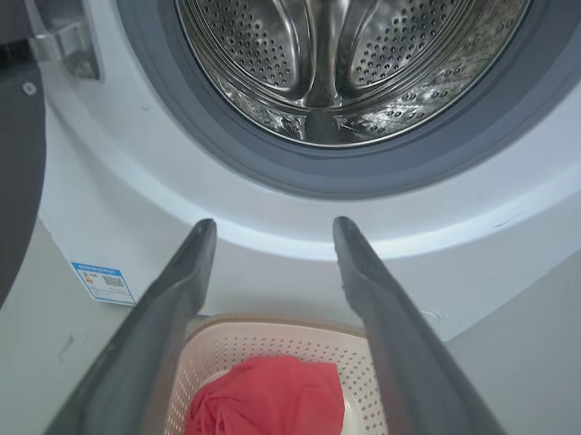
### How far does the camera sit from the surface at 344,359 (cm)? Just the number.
43.5

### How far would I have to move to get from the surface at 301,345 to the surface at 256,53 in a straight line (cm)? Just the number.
53.6

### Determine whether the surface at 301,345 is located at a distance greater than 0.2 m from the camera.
Yes

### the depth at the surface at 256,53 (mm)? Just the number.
582

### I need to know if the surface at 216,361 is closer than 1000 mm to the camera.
Yes

